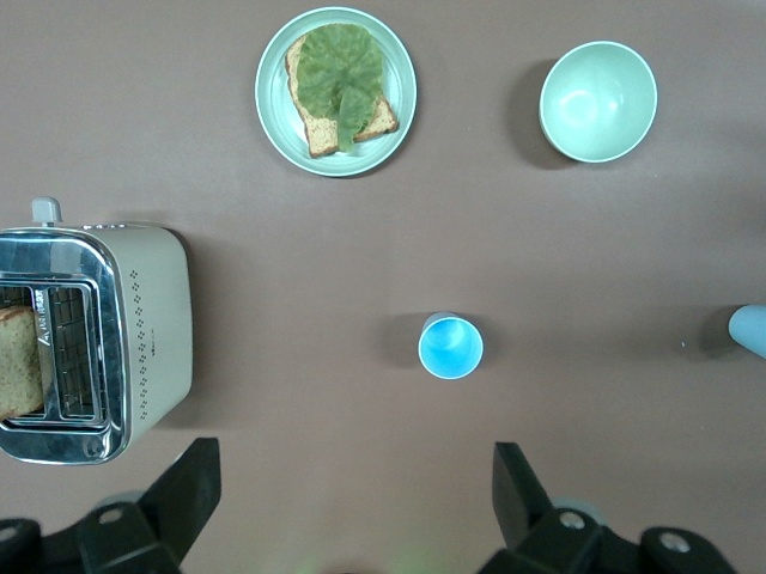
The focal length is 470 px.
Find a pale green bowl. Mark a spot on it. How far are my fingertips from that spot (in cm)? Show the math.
Where the fingertips would meet: at (357, 467), depth ~ 16.4 cm
Pale green bowl: at (597, 101), depth ~ 57.2 cm
Ahead = object depth - fingertip depth = 57.2 - 16.4 = 40.8 cm
Right of the fingertips ~ 27.3 cm
Down from the fingertips ~ -30.0 cm
Total distance = sqrt(ahead**2 + right**2 + down**2) = sqrt(40.8**2 + 27.3**2 + (-30.0)**2) = 57.5 cm
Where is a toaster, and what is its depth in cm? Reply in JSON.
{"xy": [96, 341], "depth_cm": 46.4}
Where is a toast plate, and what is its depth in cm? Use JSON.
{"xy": [336, 92], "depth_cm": 56.0}
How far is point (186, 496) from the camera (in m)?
0.127
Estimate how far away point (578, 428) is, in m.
0.660
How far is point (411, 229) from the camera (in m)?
0.618
